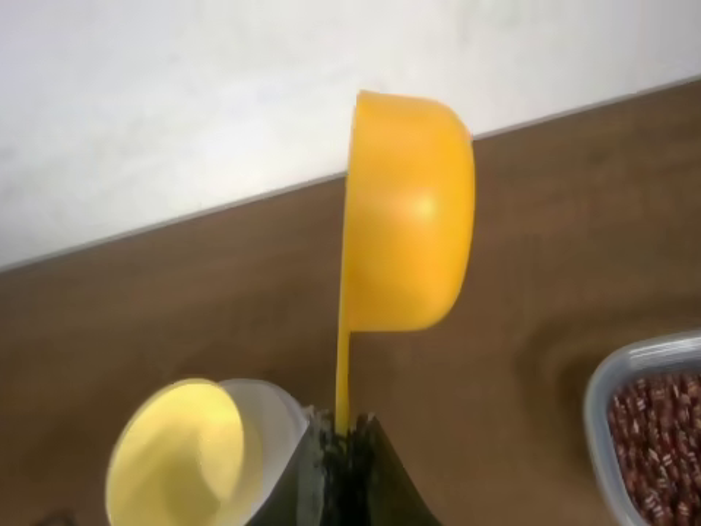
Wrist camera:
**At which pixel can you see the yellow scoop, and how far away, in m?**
(x=409, y=219), 0.101 m

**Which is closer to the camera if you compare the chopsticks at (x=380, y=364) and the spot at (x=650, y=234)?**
No chopsticks in this image.

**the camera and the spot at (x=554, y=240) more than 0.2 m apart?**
Yes.

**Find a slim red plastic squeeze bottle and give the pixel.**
Not in this picture.

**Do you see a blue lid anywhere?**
No.

